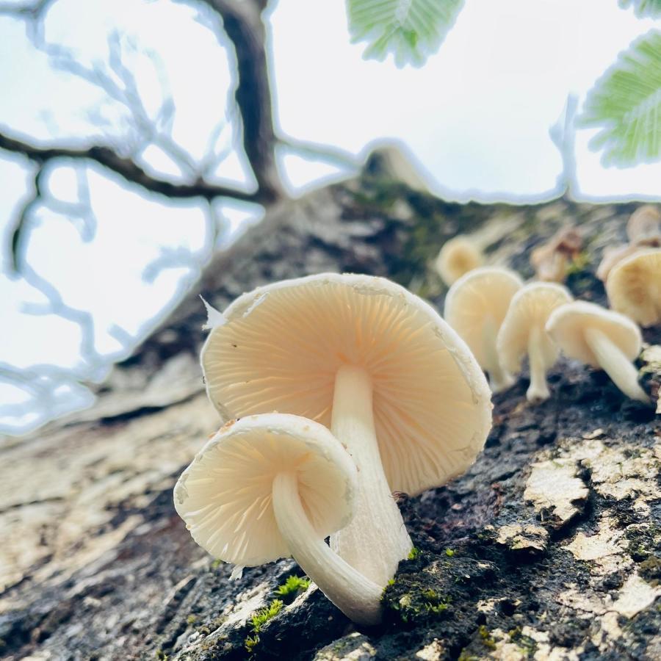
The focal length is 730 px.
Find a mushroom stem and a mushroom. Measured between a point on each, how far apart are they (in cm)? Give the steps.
Mushroom stem: pixel (374, 492), depth ≈ 15.3 cm
Mushroom: pixel (356, 390), depth ≈ 17.2 cm
Gap in the image plane ≈ 2.0 cm
Depth gap = 17.2 - 15.3 = 1.9 cm
Total distance = sqrt(gap in the image plane^2 + depth gap^2) = sqrt(2.0^2 + 1.9^2) = 2.8 cm
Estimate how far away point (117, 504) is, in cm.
22.8
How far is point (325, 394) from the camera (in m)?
0.184
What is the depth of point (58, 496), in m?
0.239
